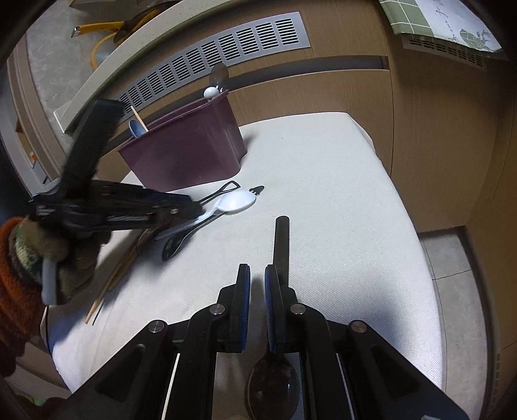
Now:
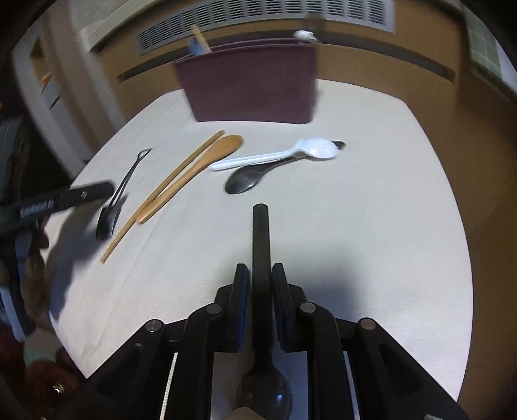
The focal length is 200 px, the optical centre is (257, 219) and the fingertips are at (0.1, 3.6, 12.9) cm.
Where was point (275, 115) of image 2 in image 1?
[207, 175]
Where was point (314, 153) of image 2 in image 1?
[230, 207]
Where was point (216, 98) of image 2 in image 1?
[158, 173]
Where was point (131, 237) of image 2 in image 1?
[104, 303]
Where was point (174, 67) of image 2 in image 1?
[119, 153]
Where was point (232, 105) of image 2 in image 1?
[171, 177]
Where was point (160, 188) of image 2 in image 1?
[122, 261]
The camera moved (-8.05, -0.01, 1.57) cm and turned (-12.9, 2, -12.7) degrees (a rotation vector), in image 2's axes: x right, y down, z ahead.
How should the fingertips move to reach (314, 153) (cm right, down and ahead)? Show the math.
Same point in image 1: (230, 207)
Lens distortion: small
With the camera's turn undone = (230, 207) rotated by (12.9, -2, 12.7) degrees = (230, 154)
Parallax in x = 230 − 314 = -84 px
Pixels from centre = 230 − 257 = -27 px
Depth = (focal length × move right − pixels from centre × move ahead) / parallax = (200 × (-8.05) − (-27) × 1.57) / (-84) = (-1610 − (-42.39)) / (-84) = -1567.61 / (-84) = 18.7 cm
Right of the camera ≈ 5.8 cm
Down from the camera ≈ -6.6 cm
Offset = (right, down, depth) − fingertips = (5.8, -6.6, 18.7) − (0.1, 3.6, 12.9) = (5.7, -10.2, 5.8) cm
Would the fingertips close on that exact spot? no
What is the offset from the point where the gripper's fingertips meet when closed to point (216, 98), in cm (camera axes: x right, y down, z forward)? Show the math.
Same point in image 1: (158, 173)
Lens distortion: too large to triangulate
Depth ≈ 22.3 cm
Right of the camera ≈ -5.3 cm
Down from the camera ≈ -15.9 cm
Offset = (right, down, depth) − fingertips = (-5.3, -15.9, 22.3) − (0.1, 3.6, 12.9) = (-5.4, -19.5, 9.4) cm
Would the fingertips close on that exact spot? no
